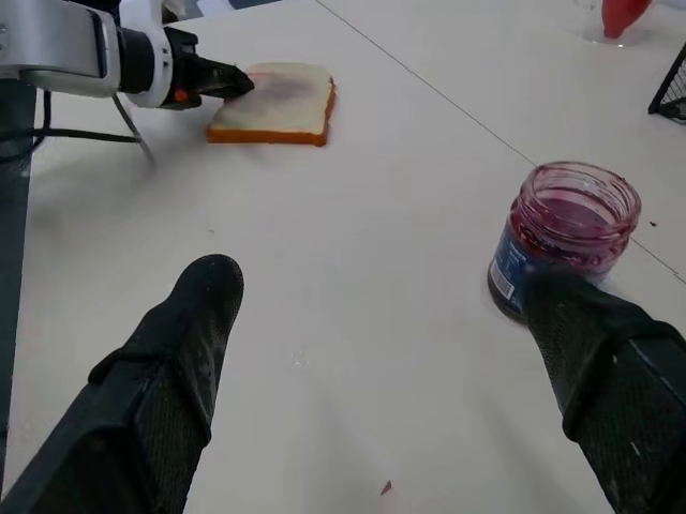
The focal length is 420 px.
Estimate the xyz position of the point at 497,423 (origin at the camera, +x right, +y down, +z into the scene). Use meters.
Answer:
(0.080, 0.084, 0.210)

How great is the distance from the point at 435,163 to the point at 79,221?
289mm

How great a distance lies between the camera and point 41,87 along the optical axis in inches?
11.13

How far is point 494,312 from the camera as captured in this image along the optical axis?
0.833 feet

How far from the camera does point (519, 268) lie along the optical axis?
222 millimetres

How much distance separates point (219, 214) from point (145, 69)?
124mm

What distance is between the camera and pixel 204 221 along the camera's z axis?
31.9 centimetres

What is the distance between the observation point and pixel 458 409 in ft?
0.705

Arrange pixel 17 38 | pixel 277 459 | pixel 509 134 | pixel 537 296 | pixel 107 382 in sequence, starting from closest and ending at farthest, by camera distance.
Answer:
pixel 107 382 → pixel 537 296 → pixel 277 459 → pixel 17 38 → pixel 509 134

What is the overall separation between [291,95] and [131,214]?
0.196 meters

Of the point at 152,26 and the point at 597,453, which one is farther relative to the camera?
the point at 152,26

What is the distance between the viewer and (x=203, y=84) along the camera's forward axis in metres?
0.367

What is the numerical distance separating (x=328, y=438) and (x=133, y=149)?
1.044ft

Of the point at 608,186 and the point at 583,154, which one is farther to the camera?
the point at 583,154

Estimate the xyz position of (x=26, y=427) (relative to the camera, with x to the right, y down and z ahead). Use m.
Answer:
(-0.166, 0.091, 0.222)

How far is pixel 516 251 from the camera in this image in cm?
22.0

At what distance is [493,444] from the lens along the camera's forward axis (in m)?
0.204

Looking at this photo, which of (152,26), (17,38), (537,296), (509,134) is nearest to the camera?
(537,296)

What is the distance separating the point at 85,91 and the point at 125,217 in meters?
0.094

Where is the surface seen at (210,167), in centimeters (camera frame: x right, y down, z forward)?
(-11.0, -7.7, 36.4)

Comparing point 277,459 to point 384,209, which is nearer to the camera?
point 277,459

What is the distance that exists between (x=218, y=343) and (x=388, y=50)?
0.501m

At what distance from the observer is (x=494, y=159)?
0.357 m
